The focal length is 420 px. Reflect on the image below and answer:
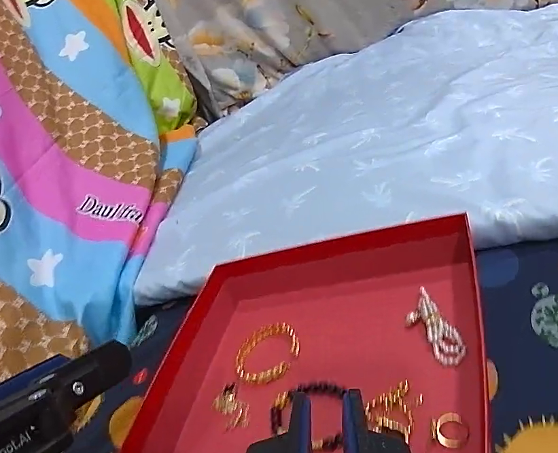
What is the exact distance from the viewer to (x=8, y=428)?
0.327ft

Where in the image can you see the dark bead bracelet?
[315,390]

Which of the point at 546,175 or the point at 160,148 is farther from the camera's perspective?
the point at 160,148

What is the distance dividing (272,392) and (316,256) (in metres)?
0.124

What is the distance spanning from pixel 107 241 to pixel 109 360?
0.422 metres

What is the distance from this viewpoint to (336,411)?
26.2cm

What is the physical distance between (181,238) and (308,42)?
29.78 inches

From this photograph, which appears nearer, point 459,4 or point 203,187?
point 203,187

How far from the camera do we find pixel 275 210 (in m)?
0.484

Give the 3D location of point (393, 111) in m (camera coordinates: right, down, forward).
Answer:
(0.170, -0.181, 0.613)

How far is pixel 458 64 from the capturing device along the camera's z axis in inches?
27.89

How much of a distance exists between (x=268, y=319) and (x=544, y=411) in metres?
0.250

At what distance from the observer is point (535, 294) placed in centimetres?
26.7

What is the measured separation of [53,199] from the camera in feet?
1.926

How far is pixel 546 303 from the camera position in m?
0.255

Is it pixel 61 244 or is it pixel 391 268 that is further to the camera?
pixel 61 244

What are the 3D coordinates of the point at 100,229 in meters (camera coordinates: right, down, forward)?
(-0.259, -0.004, 0.577)

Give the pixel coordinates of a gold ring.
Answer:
(450, 430)

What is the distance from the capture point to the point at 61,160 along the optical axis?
2.080ft
